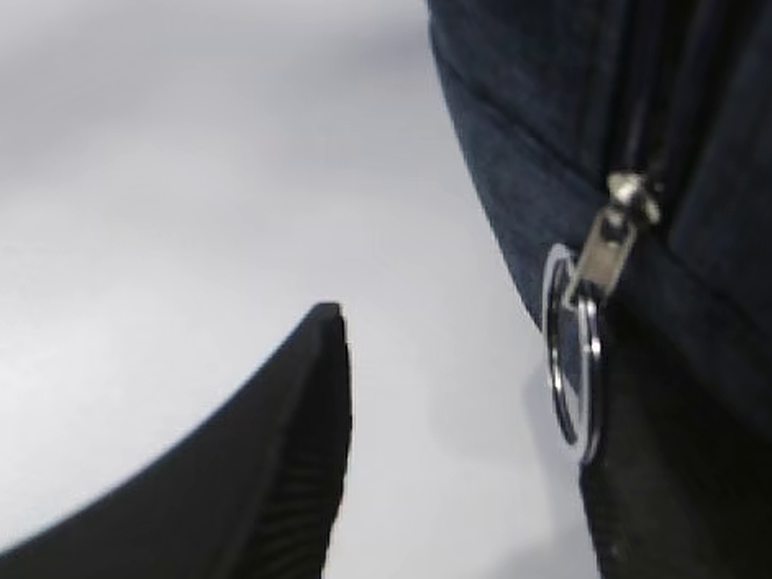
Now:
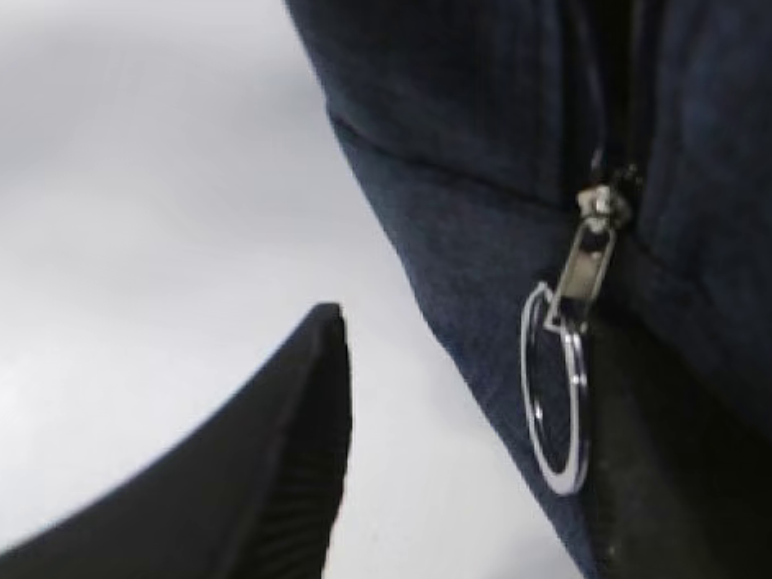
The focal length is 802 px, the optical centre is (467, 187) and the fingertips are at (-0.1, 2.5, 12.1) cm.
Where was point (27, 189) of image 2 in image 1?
[112, 141]
